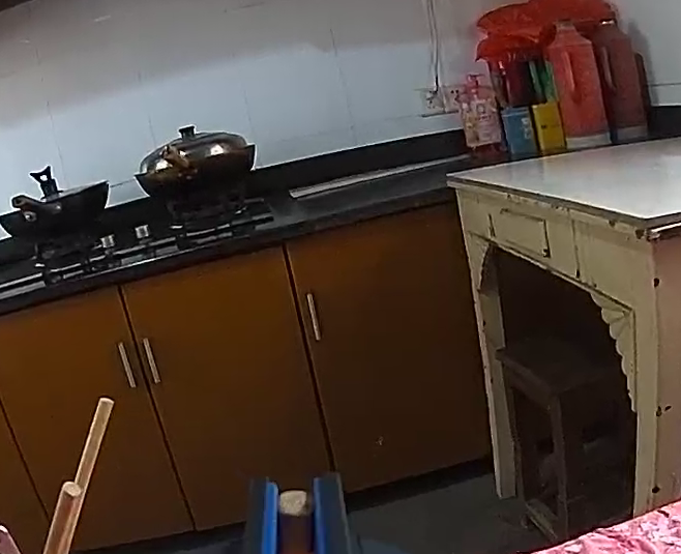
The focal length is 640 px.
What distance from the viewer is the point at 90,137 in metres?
1.793

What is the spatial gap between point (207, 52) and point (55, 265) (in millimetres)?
789

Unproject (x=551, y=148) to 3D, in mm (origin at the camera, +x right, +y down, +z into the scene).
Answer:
(613, -380, 1761)

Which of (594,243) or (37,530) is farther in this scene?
(37,530)

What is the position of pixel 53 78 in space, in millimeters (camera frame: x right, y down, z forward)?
(-860, -627, 1741)

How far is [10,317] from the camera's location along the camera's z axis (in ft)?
4.294

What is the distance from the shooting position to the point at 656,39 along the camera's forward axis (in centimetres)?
161.2

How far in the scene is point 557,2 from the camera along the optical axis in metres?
1.761

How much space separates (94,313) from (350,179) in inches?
34.60

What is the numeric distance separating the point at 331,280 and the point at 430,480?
63.4 centimetres

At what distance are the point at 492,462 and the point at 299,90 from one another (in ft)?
3.972

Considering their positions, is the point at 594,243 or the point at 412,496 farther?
the point at 412,496

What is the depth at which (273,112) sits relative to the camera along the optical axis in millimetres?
1871

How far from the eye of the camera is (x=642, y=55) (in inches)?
67.14

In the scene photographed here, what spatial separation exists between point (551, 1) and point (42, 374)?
5.828 ft

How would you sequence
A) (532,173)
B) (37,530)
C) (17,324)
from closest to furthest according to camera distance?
(532,173), (17,324), (37,530)

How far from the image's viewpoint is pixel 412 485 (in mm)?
1633

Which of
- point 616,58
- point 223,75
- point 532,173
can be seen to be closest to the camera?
point 532,173

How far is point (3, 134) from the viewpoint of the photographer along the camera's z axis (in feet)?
5.721

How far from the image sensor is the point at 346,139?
1.920 meters

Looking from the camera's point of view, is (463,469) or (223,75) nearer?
(463,469)

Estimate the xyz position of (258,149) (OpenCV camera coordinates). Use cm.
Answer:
(-24.3, -38.6, 188.6)

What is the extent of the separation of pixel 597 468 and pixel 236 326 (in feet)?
2.744
